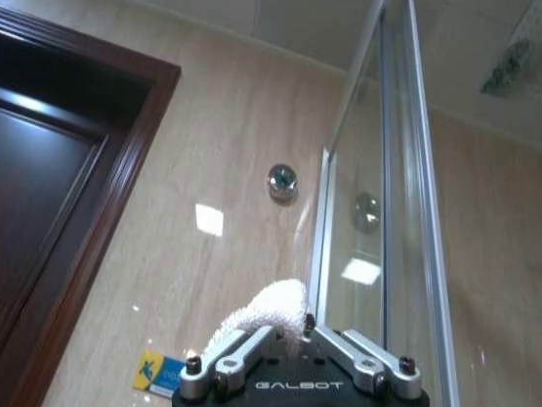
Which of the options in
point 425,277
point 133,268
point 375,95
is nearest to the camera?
point 425,277

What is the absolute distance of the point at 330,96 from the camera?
45.76 inches

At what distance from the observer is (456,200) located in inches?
40.72

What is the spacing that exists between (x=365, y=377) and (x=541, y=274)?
1.14m

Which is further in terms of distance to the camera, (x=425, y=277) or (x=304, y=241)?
(x=304, y=241)

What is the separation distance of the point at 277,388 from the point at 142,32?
1.23 metres

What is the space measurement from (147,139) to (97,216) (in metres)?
0.23

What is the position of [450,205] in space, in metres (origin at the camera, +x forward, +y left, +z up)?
(1.019, -0.583, -0.006)

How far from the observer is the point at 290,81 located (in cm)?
116.2

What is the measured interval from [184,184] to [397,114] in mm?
589

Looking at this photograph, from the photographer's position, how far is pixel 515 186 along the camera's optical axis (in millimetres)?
1104

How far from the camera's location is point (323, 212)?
887mm

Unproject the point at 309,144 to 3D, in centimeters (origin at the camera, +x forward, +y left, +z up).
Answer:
(104.3, -12.5, 14.5)

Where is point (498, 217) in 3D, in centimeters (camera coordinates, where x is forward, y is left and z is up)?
(102.7, -74.8, -3.5)

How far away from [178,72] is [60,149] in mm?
416

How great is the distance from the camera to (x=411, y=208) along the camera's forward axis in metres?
0.41

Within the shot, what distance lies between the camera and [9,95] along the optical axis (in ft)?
3.50

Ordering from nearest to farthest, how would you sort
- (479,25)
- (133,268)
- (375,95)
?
(375,95) < (133,268) < (479,25)

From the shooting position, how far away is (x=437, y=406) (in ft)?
0.92

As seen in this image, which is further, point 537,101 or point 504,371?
point 537,101

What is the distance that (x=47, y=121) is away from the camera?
1.05 m

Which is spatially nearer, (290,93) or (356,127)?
(356,127)

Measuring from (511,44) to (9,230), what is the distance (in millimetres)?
1545
